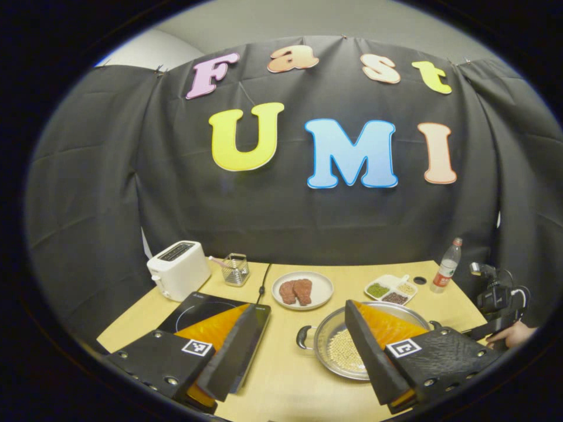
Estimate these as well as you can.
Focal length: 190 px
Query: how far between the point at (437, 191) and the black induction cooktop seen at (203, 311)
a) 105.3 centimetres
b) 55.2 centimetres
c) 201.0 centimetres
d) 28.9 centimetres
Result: a)
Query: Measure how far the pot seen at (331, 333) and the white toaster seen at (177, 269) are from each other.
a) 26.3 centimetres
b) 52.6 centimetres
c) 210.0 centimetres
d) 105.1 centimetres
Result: b)
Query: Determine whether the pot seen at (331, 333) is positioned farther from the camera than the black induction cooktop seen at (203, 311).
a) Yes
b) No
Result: b)
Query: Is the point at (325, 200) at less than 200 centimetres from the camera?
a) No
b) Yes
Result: b)
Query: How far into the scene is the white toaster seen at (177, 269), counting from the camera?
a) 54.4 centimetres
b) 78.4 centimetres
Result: a)
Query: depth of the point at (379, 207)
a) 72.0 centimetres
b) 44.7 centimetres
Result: a)
